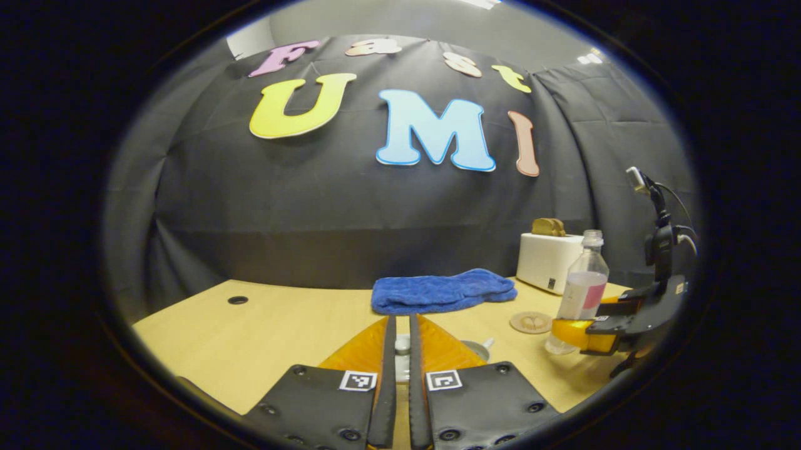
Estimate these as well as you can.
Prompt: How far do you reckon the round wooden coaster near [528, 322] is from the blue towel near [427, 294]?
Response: Around 24.0 cm.

